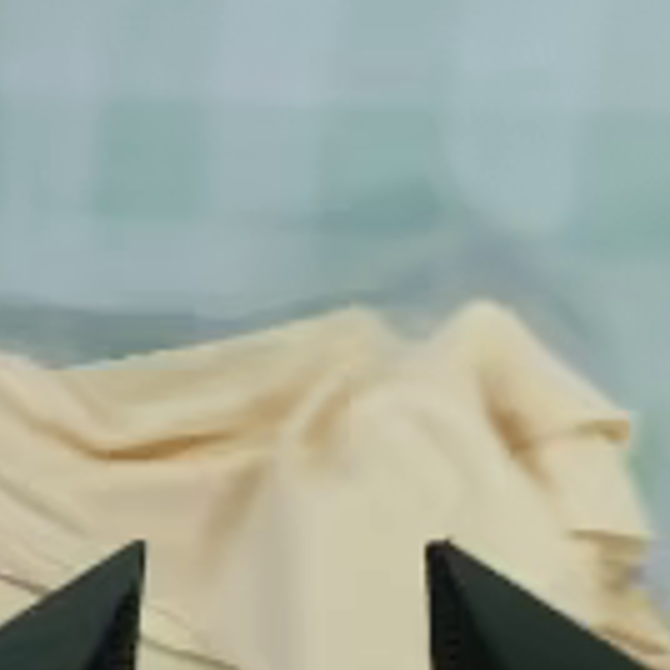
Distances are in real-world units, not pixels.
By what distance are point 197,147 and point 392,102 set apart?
2.66 inches

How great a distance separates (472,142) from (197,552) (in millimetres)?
161

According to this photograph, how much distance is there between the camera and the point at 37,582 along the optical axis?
0.40 m

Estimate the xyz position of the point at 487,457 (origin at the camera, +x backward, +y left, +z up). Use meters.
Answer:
(-0.348, -0.046, -0.037)

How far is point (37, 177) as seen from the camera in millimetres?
398

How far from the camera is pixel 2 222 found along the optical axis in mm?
403

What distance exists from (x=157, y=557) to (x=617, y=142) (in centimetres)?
20.1

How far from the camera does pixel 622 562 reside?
13.71 inches

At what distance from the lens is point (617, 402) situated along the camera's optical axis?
13.50 inches

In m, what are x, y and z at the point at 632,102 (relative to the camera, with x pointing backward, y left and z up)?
(-0.336, -0.085, 0.067)

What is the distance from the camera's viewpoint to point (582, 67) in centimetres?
33.9

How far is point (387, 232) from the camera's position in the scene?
36.0cm

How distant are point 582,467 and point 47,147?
210mm

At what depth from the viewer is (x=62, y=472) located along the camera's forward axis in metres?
0.40

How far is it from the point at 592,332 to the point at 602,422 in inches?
1.06

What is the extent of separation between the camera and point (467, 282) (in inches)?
13.91

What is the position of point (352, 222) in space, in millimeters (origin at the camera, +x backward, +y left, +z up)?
(-364, -5, 36)

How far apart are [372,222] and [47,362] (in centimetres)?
12.8
